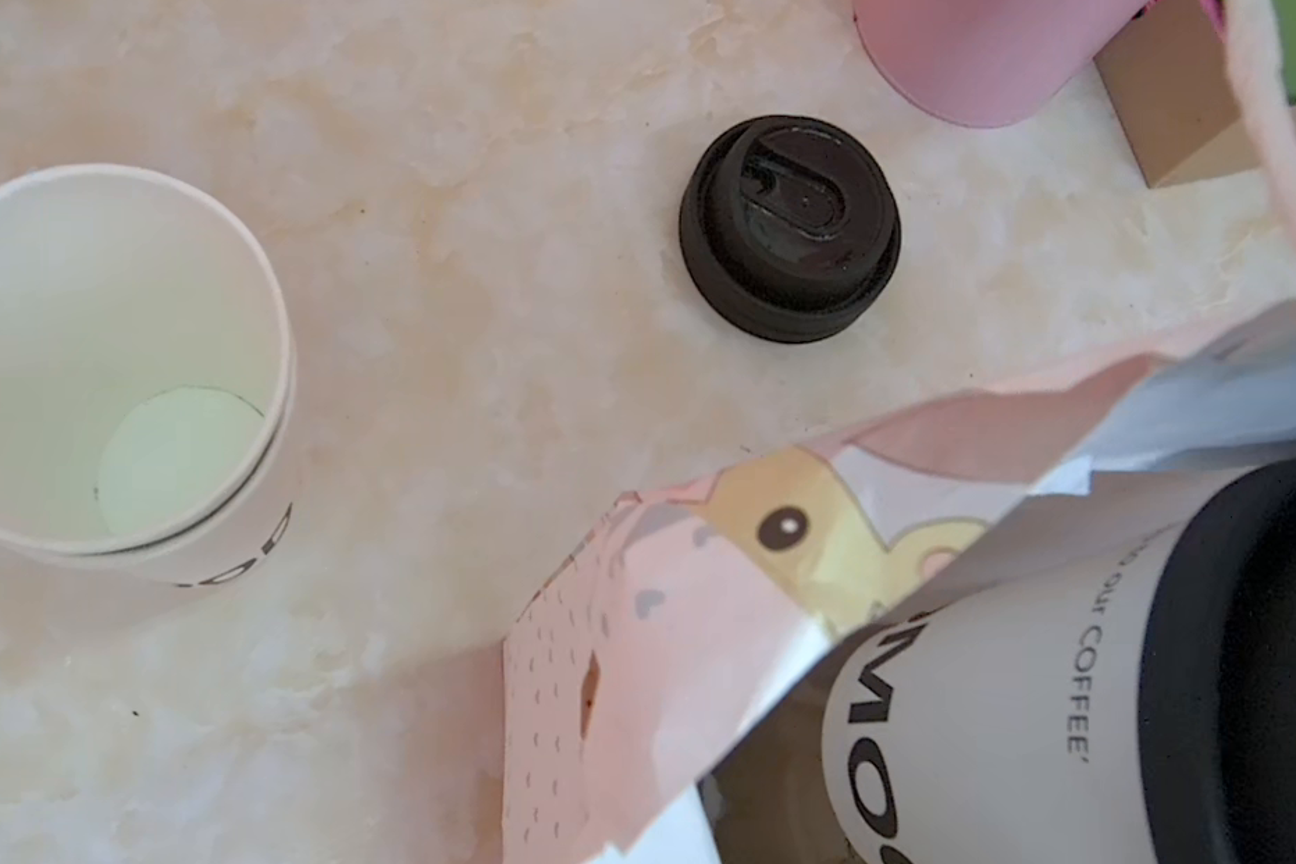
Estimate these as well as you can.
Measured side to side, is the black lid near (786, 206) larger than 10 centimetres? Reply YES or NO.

NO

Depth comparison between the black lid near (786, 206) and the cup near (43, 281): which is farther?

The black lid

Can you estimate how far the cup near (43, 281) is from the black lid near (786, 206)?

26.1 centimetres

